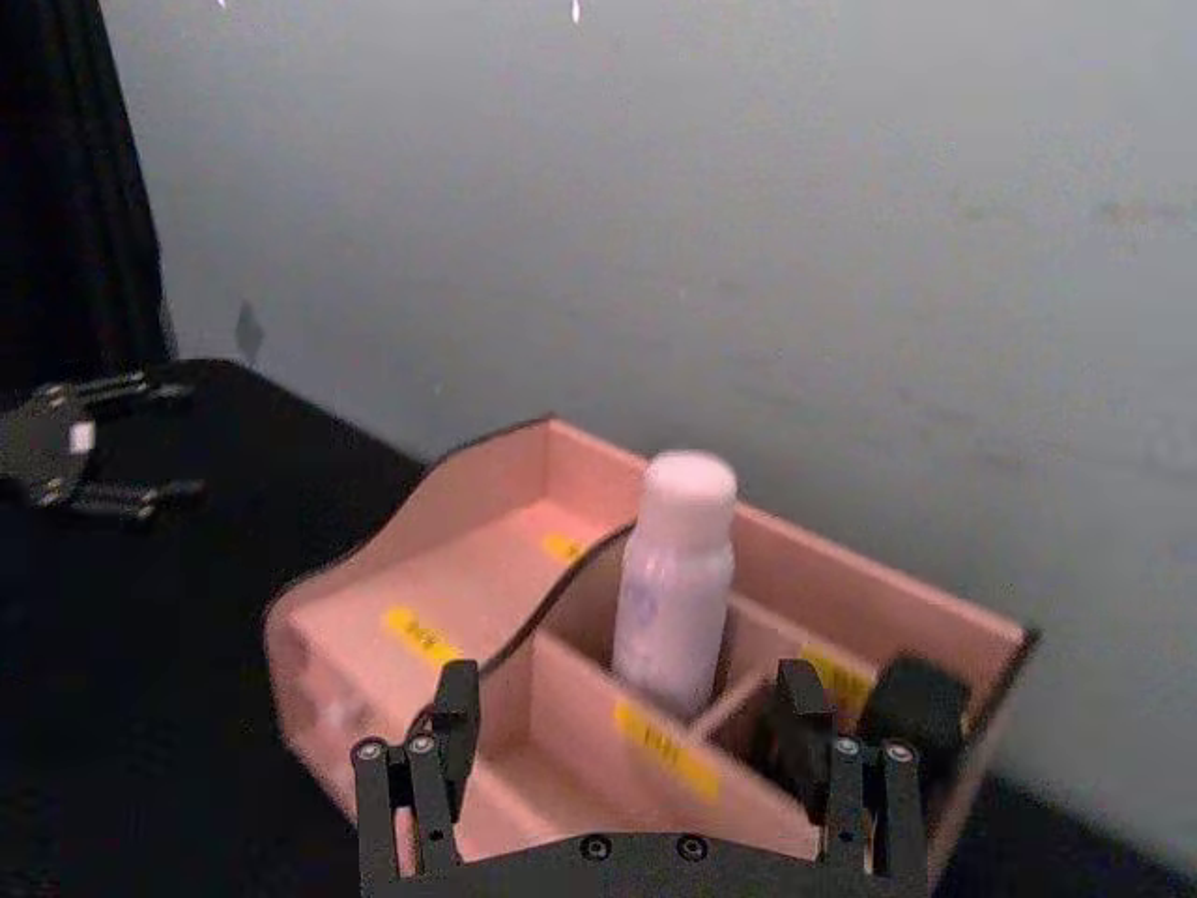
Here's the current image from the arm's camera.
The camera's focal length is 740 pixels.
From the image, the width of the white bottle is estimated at 4.1 centimetres.
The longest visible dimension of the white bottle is 10.3 centimetres.
